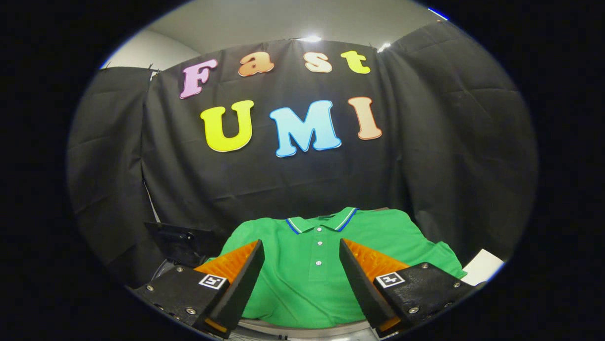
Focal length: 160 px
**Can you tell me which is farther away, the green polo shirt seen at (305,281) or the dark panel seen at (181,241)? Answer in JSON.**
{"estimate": "dark panel"}

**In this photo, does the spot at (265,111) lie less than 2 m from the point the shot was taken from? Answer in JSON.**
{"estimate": true}

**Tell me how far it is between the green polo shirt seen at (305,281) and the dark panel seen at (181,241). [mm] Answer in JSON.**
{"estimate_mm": 422}

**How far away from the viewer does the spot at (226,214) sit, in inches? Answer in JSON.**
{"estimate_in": 32.5}

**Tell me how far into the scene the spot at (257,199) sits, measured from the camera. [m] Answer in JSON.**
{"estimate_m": 0.850}

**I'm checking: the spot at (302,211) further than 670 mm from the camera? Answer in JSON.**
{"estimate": true}

